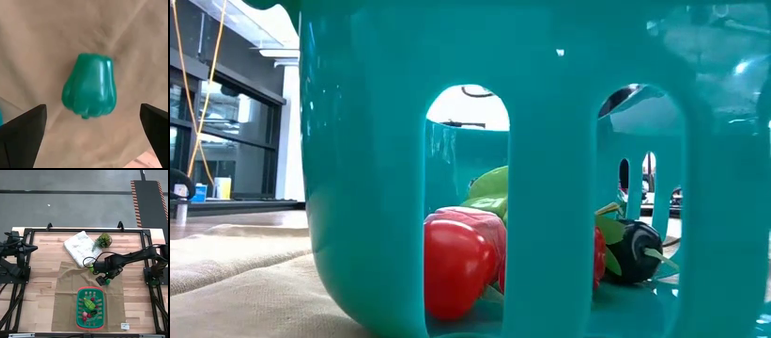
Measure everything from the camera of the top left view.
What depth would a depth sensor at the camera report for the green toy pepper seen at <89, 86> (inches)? 4.6 inches.
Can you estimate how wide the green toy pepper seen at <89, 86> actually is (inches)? 1.7 inches.
